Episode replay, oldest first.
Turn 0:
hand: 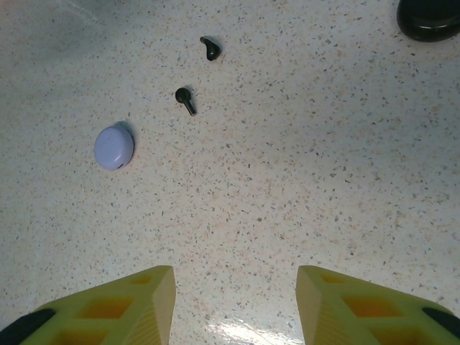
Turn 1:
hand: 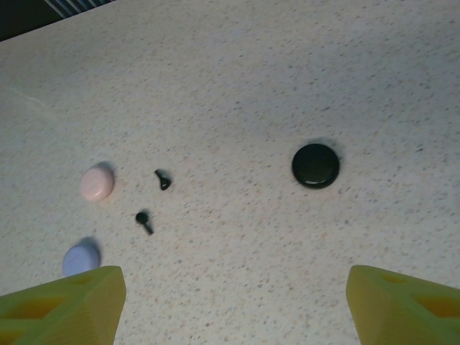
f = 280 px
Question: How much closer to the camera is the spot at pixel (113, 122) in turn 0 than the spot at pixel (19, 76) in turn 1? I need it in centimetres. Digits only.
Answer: 19.5

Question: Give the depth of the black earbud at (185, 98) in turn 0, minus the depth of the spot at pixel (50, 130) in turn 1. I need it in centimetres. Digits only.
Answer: -17.7

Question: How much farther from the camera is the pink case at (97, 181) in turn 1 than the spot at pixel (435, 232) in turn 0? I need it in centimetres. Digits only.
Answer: 18.4

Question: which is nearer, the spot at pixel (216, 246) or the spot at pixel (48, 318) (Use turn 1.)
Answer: spot at pixel (48, 318)

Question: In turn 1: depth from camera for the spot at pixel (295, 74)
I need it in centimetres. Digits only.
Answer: 34.3

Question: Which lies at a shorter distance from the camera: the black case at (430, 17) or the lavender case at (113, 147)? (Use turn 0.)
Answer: black case

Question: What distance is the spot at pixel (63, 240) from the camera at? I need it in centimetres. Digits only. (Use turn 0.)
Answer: 34.7

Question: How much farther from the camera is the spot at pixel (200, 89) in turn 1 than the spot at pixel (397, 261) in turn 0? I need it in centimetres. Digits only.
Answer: 18.8

